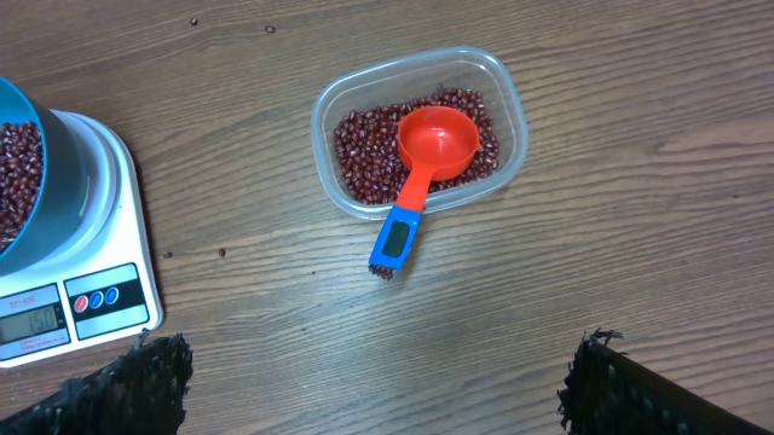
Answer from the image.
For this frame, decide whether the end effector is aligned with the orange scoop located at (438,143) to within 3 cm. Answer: No
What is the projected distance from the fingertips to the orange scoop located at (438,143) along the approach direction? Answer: 259 mm
